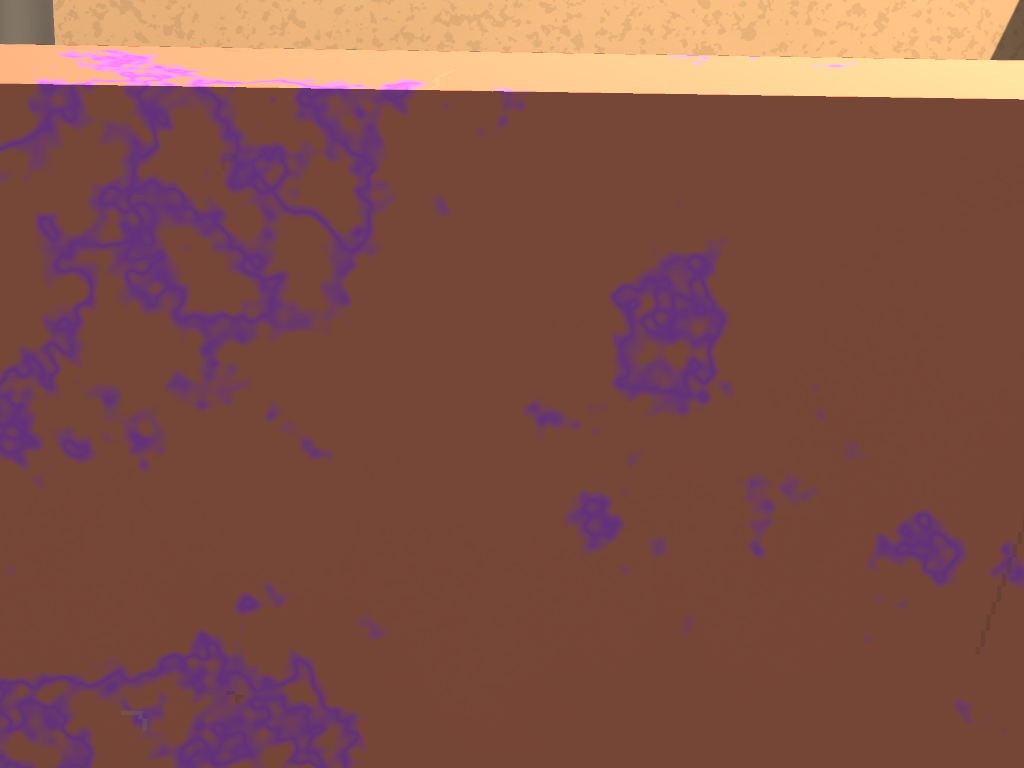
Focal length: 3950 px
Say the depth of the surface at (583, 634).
0.44 metres
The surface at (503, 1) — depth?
1.32 metres
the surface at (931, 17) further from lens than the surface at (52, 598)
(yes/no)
yes
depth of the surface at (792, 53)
1.32 metres
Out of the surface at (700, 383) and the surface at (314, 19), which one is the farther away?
the surface at (314, 19)
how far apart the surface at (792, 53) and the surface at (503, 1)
0.10 metres
